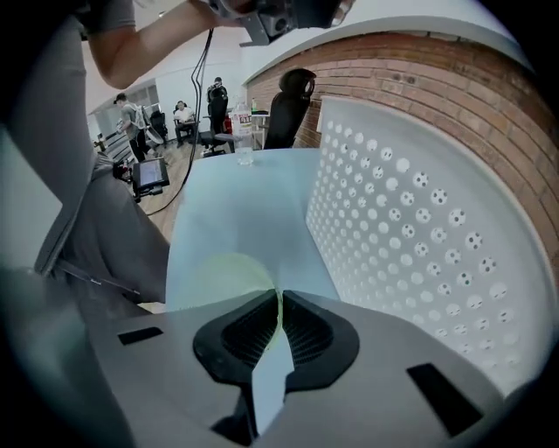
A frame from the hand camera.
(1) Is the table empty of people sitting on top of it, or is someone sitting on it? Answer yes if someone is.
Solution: No, nobody is sitting on top of the table.
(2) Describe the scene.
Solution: A gripper points along a light-coloured table in a bright indoor workspace, with a white perforated panel standing on the right in front of a brick wall. A person in grey trousers stands close by on the left. Further back there are a black chair and several other people.
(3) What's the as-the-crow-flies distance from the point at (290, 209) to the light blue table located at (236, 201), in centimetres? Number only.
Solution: 13.3
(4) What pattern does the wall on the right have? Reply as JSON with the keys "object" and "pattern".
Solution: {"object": "wall", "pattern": "brick"}
